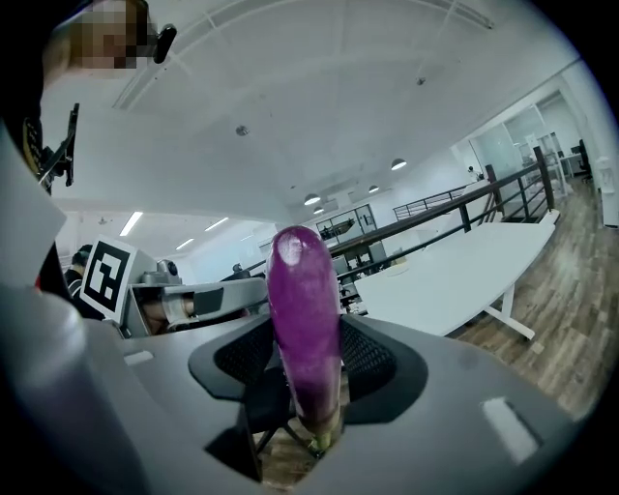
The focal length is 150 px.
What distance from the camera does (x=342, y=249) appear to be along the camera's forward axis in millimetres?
1026

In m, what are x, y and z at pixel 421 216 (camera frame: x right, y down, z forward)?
(0.824, -0.218, 0.918)

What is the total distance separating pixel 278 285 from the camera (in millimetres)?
111

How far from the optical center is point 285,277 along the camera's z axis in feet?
0.36

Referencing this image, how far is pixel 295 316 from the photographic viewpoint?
0.357 feet

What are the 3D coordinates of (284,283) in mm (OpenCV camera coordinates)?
(-19, 29, 109)

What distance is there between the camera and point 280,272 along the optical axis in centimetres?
11.0

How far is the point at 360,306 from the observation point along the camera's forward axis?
496.6 cm

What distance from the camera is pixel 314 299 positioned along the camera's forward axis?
0.11 meters

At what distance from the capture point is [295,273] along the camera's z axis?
108mm

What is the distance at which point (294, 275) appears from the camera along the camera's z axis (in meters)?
0.11
